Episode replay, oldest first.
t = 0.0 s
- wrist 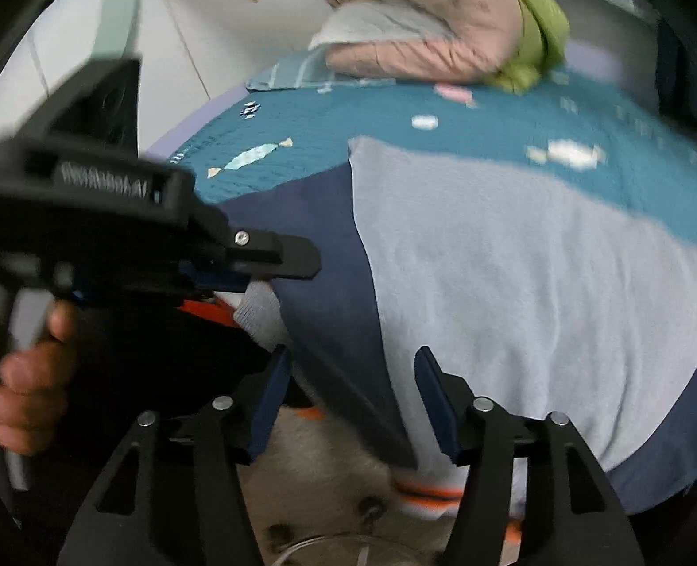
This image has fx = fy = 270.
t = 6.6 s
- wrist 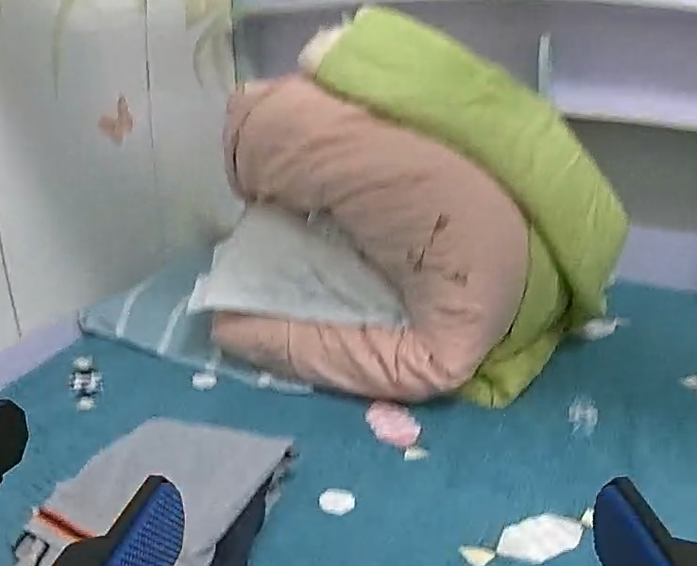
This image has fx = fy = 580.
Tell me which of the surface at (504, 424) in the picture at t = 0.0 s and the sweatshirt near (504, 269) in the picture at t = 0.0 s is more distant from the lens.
the sweatshirt near (504, 269) in the picture at t = 0.0 s
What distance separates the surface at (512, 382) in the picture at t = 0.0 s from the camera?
13.7 cm
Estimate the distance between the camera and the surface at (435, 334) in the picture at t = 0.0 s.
16.6 cm
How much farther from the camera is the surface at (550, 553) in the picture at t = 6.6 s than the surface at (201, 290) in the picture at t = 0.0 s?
43.1 cm
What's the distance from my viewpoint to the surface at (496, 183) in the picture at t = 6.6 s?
79.3 cm
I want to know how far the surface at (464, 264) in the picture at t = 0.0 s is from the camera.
19.1 cm
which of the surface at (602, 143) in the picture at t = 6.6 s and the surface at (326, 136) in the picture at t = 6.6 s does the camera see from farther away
the surface at (602, 143) in the picture at t = 6.6 s
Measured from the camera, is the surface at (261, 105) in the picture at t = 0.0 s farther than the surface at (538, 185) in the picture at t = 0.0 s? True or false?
true
